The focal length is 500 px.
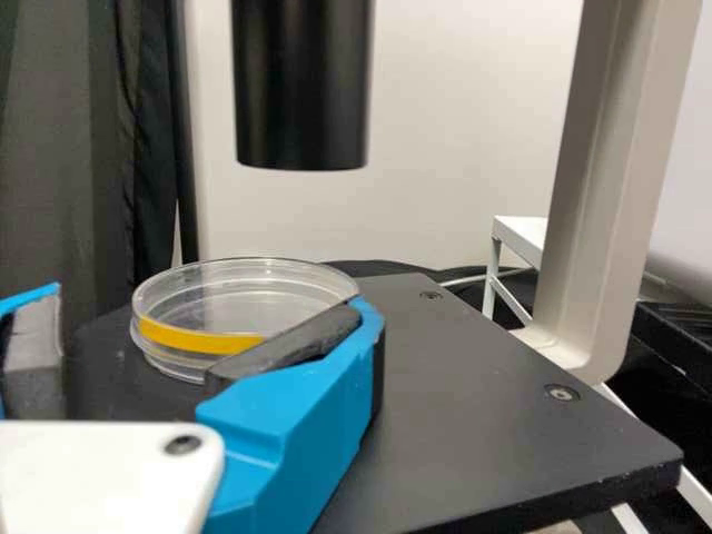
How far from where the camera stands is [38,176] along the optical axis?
695 mm

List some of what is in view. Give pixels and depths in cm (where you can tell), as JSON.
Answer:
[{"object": "microscope stage", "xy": [478, 435], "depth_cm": 15.4}, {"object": "petri dish", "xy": [201, 337]}]

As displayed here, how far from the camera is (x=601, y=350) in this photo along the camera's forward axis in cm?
22.5

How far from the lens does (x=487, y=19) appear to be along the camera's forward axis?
0.852m

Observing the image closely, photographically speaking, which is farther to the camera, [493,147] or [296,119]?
[493,147]

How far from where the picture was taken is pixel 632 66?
0.193m

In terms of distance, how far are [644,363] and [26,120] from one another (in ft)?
2.587

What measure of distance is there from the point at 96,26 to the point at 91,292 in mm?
433

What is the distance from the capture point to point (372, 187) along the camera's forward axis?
3.013ft

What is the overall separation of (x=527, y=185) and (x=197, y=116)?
0.605 metres

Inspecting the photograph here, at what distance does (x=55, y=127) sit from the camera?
728mm

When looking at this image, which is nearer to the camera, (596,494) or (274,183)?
(596,494)

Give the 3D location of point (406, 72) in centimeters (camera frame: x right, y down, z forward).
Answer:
(9.4, -33.0, 86.7)

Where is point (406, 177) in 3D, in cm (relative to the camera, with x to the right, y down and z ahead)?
(9.9, -15.8, 91.7)

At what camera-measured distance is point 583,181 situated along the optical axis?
0.725 feet

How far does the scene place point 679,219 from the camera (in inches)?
12.45

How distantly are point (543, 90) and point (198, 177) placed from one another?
62.8 cm

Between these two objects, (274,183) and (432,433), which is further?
(274,183)
